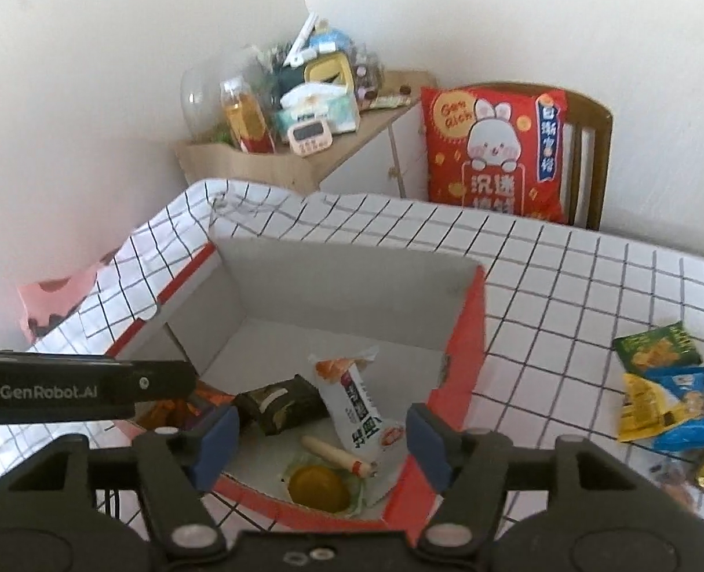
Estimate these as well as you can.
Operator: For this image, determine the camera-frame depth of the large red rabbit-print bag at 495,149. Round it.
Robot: Approximately 93 cm.
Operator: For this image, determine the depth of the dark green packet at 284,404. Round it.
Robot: Approximately 33 cm.
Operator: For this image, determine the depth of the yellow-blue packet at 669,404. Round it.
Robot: Approximately 25 cm.
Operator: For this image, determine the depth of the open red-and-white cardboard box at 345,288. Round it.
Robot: Approximately 40 cm.
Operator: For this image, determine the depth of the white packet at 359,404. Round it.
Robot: Approximately 31 cm.
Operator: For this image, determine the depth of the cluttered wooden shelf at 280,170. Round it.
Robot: Approximately 71 cm.
